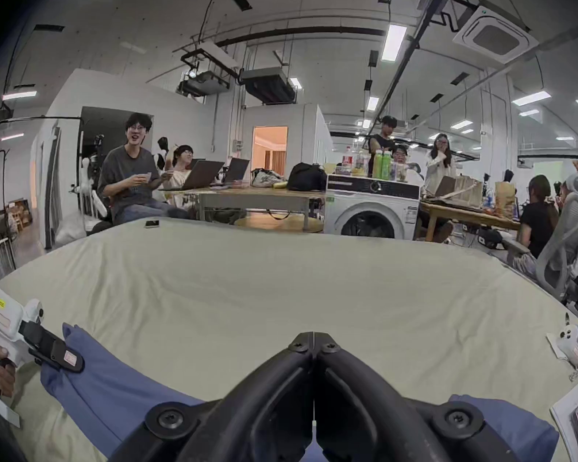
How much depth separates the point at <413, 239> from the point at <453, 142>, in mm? 4737
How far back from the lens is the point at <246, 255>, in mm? 635
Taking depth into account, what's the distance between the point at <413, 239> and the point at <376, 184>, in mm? 436
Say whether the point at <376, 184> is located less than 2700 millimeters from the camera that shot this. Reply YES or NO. YES
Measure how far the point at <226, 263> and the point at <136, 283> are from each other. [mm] 252
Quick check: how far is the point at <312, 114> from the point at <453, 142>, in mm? 5628
